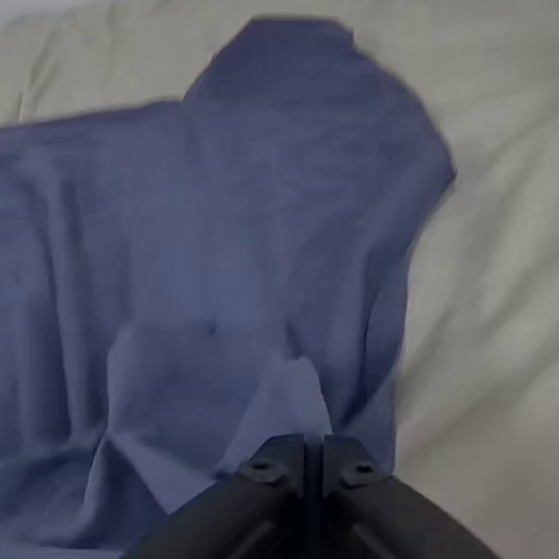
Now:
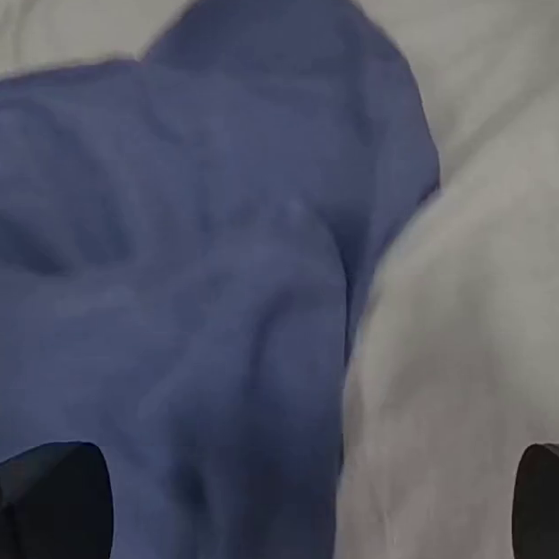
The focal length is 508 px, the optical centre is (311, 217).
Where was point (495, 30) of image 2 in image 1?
[526, 117]
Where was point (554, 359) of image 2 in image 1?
out of view
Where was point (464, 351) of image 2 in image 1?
[527, 483]
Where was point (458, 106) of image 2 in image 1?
[498, 207]
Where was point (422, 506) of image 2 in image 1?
out of view
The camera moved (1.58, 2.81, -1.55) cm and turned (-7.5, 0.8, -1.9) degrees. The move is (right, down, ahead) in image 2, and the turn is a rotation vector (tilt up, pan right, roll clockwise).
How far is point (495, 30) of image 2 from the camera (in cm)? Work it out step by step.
In image 1: (526, 117)
Lens distortion: too large to triangulate
Depth by eye ≈ 34.5 cm
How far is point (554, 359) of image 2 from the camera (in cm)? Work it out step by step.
In image 1: out of view, so can't triangulate
Depth by eye ≈ 19.1 cm
